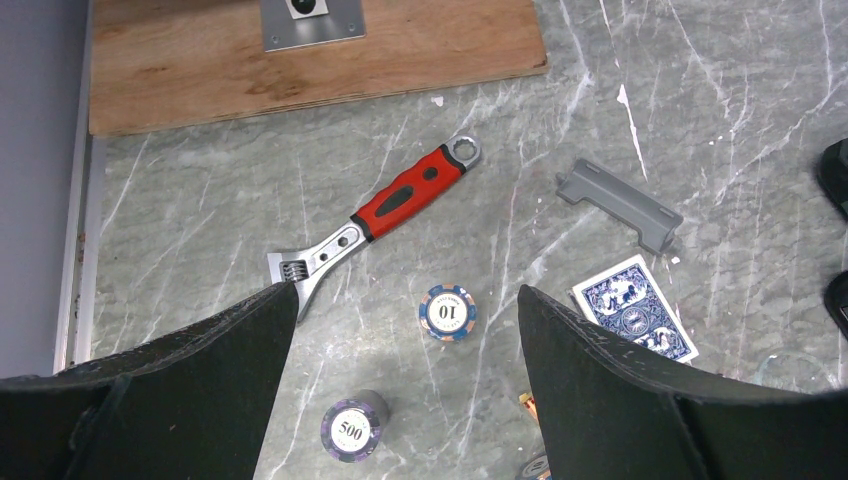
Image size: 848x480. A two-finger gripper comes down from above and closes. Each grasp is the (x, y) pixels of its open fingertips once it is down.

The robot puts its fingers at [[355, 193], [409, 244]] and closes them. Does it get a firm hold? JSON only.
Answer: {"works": true}

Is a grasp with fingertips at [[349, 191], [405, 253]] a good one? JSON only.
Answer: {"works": true}

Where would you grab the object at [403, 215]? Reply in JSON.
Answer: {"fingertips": [[368, 191], [407, 235]]}

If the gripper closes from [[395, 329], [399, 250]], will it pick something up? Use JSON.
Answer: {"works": false, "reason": "misses"}

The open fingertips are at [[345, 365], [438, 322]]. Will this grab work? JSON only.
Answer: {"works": false, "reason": "finger_hits_object"}

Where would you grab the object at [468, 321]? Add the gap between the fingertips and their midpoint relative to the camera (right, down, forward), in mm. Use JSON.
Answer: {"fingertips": [[409, 299], [483, 329]], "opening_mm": 61, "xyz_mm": [18, 55, 331]}

